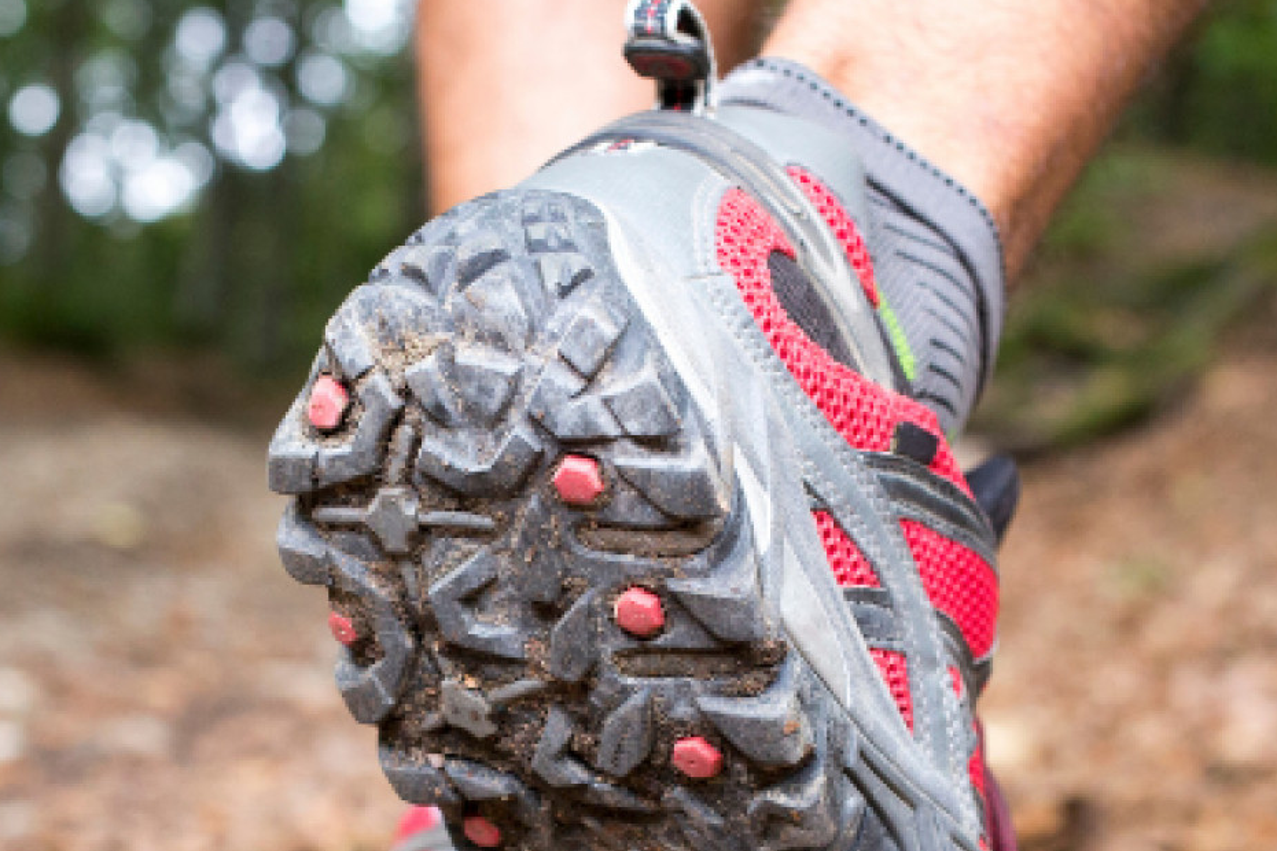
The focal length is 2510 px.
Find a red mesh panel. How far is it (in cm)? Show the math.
Location: (809, 357)
Opposite edges: (721, 202), (961, 489)
Apparent size = √((961 − 721)² + (489 − 202)²) = 374 px
Physical size ≈ 7.1 cm
Depth = focal length × physical size / apparent size = 2510 × 7.1 / 374 = 47.6 cm
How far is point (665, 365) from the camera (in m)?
0.442
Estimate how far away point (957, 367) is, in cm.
53.6
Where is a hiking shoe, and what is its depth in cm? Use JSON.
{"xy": [706, 767], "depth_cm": 45.6}
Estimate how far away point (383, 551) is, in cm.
45.8
